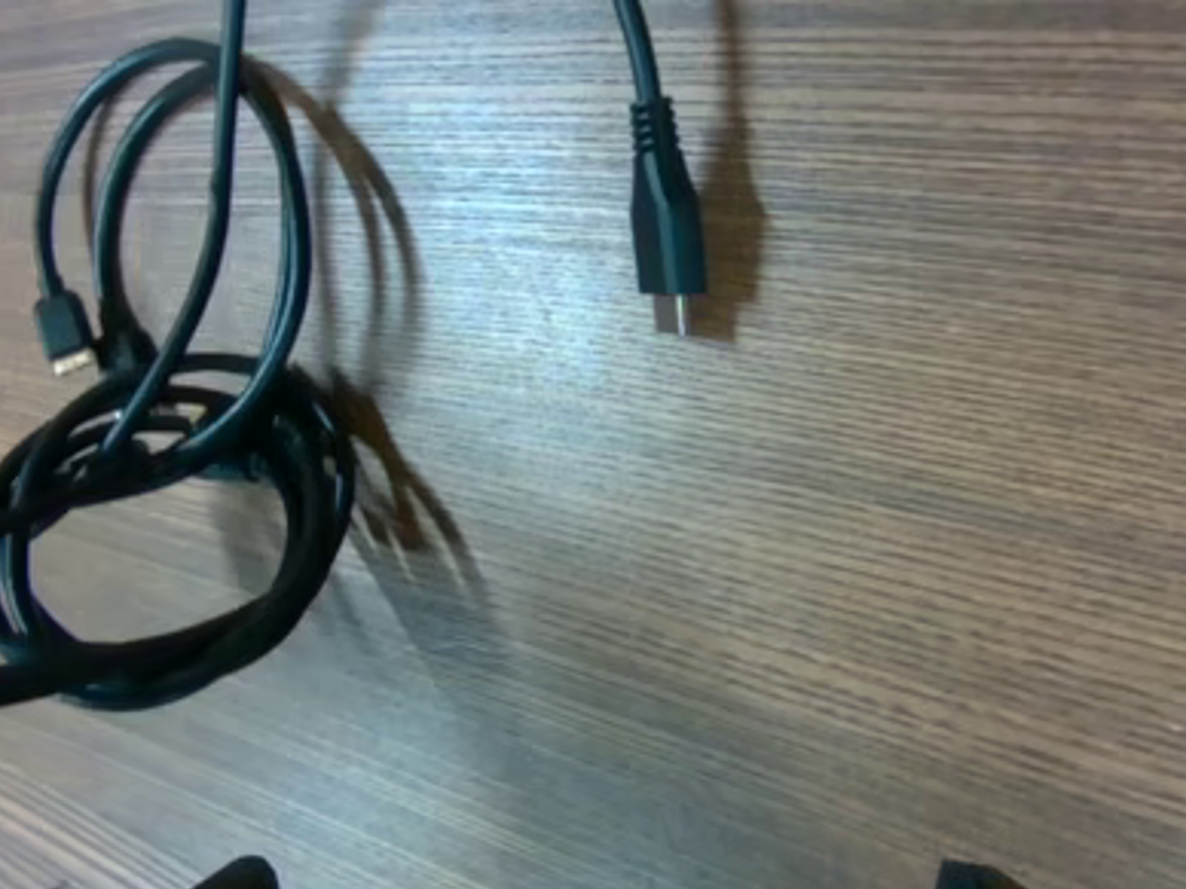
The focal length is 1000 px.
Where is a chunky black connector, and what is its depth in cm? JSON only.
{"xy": [667, 224], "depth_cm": 21.8}
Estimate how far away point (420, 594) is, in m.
0.29
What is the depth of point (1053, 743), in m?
0.21
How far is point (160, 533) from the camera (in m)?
0.33
